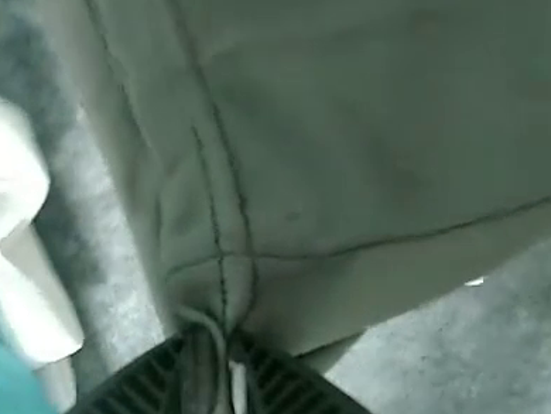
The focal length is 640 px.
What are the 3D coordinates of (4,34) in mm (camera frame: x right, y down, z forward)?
(-74, -47, 175)

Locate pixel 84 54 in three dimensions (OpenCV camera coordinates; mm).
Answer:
(-50, -40, 168)

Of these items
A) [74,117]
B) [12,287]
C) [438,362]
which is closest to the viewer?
[12,287]

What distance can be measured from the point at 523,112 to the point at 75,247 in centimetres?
13.8

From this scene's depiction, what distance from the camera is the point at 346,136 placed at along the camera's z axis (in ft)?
0.58

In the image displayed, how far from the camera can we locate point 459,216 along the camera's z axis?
18.3cm

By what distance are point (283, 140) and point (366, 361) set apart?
0.300 feet

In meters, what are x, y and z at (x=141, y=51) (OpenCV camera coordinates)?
(-0.035, -0.040, 0.166)

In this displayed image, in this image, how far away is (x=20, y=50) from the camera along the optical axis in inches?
6.96

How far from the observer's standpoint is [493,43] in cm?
17.4

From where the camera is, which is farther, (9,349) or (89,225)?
(89,225)

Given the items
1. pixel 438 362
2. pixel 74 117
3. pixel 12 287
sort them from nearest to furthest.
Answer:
1. pixel 12 287
2. pixel 74 117
3. pixel 438 362

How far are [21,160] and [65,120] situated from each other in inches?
1.18

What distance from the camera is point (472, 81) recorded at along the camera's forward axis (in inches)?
6.93

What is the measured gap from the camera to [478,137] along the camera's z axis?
179mm

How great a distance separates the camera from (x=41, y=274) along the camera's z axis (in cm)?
17.6

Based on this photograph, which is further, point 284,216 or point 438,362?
point 438,362

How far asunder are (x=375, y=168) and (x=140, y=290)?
85 millimetres

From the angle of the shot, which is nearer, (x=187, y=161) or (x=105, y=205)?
(x=187, y=161)

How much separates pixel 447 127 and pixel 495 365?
0.10 meters

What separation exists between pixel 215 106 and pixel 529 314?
129 mm

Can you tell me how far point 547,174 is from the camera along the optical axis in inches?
7.23

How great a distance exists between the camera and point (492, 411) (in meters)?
0.23
